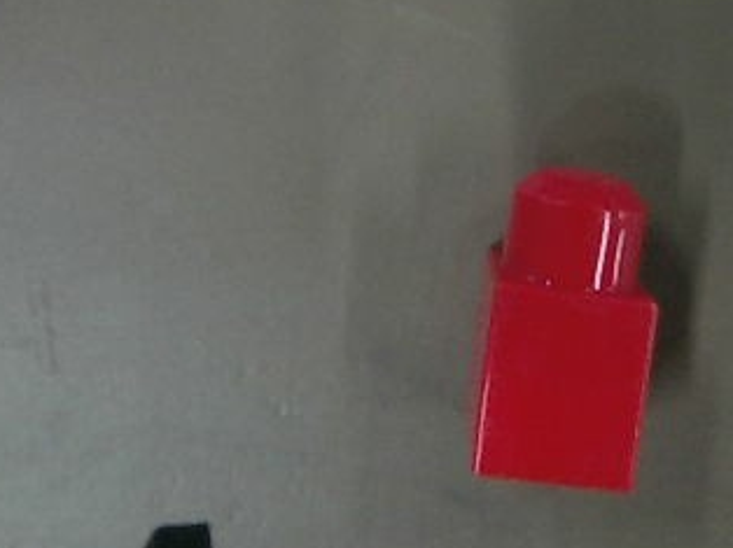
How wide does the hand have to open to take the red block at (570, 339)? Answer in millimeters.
About 30 mm.
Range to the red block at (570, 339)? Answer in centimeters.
About 20.1 cm.
